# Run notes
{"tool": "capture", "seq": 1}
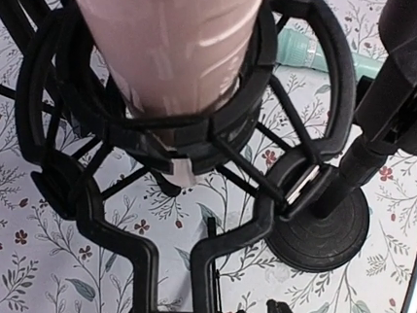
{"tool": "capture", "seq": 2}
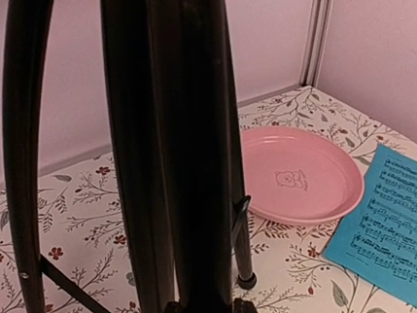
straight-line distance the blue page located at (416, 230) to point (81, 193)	17.4 inches.
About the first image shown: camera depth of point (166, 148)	3.1 inches.
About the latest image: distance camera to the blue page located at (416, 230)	14.6 inches.
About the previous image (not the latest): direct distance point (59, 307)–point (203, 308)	10.7 inches.
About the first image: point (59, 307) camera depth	10.8 inches.
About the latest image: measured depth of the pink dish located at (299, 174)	17.6 inches.
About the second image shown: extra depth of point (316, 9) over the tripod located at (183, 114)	23.5 inches.
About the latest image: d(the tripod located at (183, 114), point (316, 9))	28.1 inches.
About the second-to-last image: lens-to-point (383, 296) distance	10.5 inches.
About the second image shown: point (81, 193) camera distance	15.9 inches.
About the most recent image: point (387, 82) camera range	23.5 inches.
